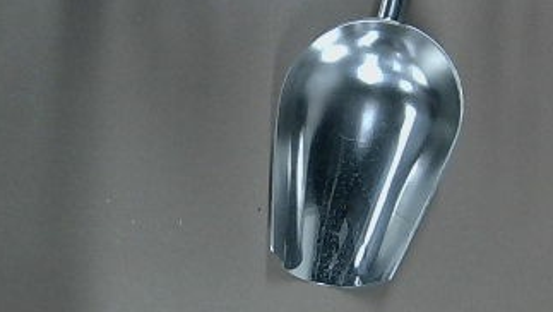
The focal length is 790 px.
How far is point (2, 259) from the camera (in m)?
0.45
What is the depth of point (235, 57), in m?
0.46
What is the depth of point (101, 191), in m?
0.46
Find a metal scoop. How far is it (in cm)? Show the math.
Location: (367, 122)
Endpoints: (317, 39), (460, 96)
Size in pixels = √((460 - 317)² + (96 - 39)²) = 154 px
Physical size ≈ 8.3 cm
Depth = focal length · physical size / size in pixels = 790 · 8.3 / 154 = 42.6 cm
